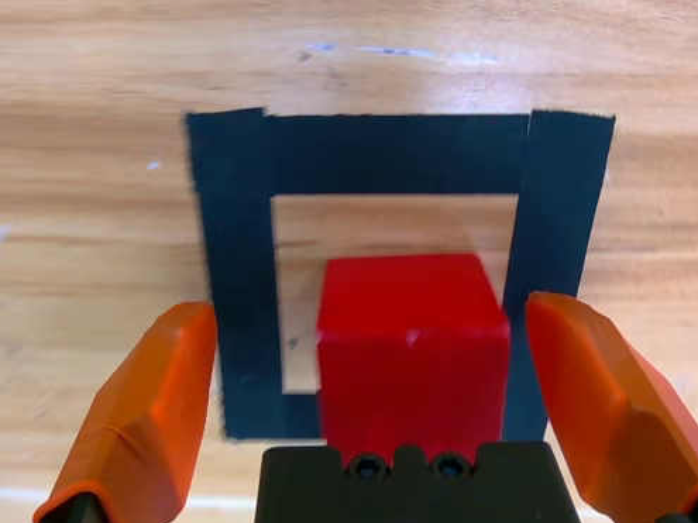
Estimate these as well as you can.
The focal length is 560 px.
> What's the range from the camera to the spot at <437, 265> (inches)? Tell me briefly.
5.6 inches, roughly.
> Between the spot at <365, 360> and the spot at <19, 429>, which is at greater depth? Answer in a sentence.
My answer is the spot at <19, 429>.
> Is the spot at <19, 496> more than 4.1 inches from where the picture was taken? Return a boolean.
True
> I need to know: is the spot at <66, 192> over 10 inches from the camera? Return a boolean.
False
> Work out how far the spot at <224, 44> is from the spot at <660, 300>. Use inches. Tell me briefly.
About 5.2 inches, straight-line.
